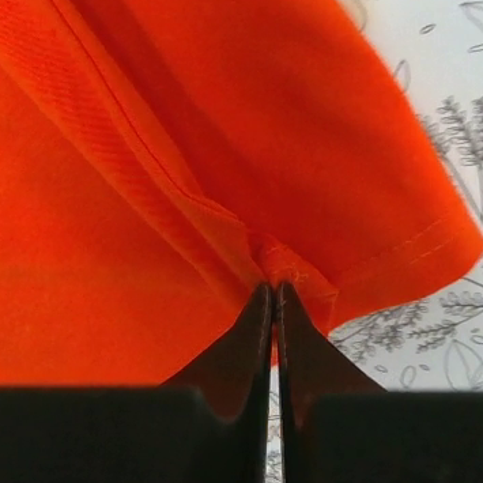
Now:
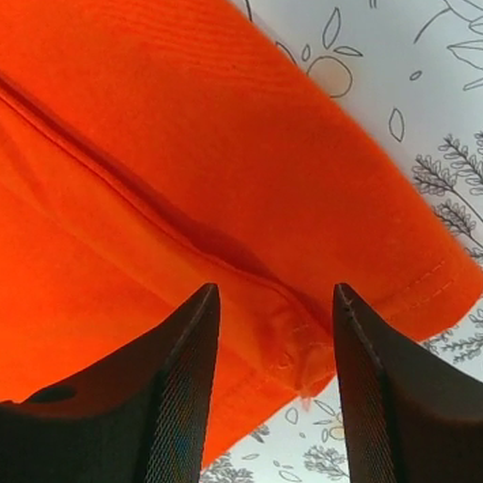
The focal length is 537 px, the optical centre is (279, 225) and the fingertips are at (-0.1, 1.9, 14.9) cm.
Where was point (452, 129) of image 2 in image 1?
[453, 92]
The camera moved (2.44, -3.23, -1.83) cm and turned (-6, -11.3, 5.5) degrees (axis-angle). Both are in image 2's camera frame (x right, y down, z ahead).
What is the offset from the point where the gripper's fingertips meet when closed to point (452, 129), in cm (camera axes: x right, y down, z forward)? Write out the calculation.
Same point in image 1: (453, 92)
Lens distortion: small
Corrected for the turn = (453, 92) rotated by (6, 11.3, -5.5) degrees = (570, -9)
Disparity in y = -9 - 129 = -138 px
Pixels from centre = -9 - 225 = -234 px
Depth = (focal length × move down - pixels from centre × move ahead) / disparity = (537 × (-3.23) - (-234) × (-1.83)) / (-138) = (-1734.51 - 428.22) / (-138) = -2162.73 / (-138) = 15.7 cm
Right of the camera = (x - centre x) × depth / focal length = (452 - 279) × 15.7 / 537 = 5.1 cm
Down from the camera = (y - centre y) × depth / focal length = (129 - 225) × 15.7 / 537 = -2.8 cm
From the fingertips = (right, down, depth) - fingertips = (5.1, -2.8, 15.7) - (-0.1, 1.9, 14.9) = (5.2, -4.7, 0.8) cm
Between the fingers? no
